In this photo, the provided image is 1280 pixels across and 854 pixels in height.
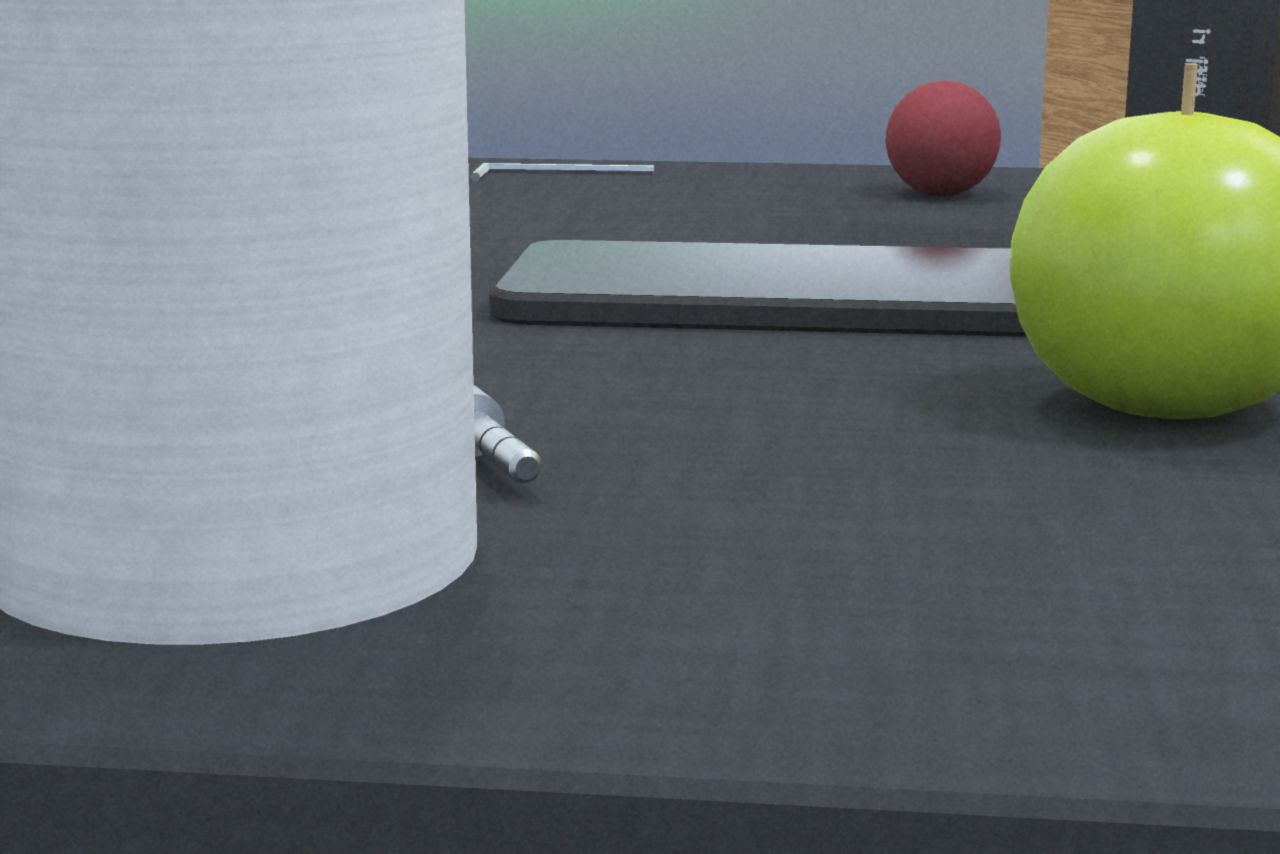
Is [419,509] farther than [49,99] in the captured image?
Yes

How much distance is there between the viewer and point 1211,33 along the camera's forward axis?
52.5 cm

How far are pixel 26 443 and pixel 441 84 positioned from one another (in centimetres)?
8.1

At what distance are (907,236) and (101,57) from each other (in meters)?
0.377

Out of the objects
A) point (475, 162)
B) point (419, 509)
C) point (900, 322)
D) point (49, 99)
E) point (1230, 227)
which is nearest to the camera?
point (49, 99)

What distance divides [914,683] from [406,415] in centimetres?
8.6

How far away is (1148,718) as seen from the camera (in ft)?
0.861

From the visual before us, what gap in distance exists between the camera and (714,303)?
481mm

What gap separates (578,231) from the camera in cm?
61.4

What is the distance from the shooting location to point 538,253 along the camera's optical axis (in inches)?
21.09

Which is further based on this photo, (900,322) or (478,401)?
(900,322)

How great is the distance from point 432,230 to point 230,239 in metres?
0.034

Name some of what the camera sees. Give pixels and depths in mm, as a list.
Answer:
- phone (760, 287): 493 mm
- hex key (561, 169): 729 mm

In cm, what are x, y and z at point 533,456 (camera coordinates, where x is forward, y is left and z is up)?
(35.0, 1.9, -0.5)

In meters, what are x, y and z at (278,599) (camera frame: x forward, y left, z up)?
(0.288, 0.054, -0.026)

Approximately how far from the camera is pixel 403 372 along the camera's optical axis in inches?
11.51

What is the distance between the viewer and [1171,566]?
32.0 centimetres

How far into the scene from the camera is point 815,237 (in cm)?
60.5
